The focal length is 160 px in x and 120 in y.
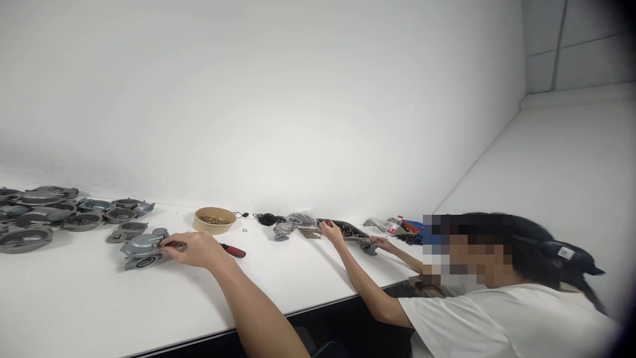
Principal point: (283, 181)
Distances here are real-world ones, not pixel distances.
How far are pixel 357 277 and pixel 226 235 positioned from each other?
1.541 ft

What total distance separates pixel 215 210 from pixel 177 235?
334 mm

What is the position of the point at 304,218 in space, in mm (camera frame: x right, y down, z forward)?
(114, 269, 853)

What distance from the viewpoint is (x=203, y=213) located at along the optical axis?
0.62m

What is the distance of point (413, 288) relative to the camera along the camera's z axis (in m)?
1.10

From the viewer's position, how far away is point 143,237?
0.32 m

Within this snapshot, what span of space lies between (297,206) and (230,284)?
2.250 ft

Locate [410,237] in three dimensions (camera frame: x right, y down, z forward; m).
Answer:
(1.096, 0.637, 1.331)

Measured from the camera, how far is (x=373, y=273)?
66.9 cm

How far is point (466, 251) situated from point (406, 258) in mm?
300

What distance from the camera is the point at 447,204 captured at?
171.4cm

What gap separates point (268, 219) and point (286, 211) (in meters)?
0.22

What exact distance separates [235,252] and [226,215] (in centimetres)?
25.1

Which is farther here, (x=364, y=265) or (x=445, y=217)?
(x=364, y=265)

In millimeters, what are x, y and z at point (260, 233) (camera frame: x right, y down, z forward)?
(-93, 284, 634)

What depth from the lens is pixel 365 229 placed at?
1.05 meters

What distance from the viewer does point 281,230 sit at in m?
0.60

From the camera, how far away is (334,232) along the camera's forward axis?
632mm

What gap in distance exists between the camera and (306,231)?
0.80m
